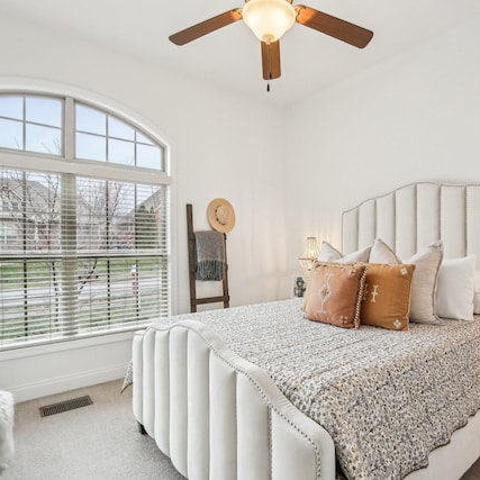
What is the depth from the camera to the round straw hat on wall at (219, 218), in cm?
385.7
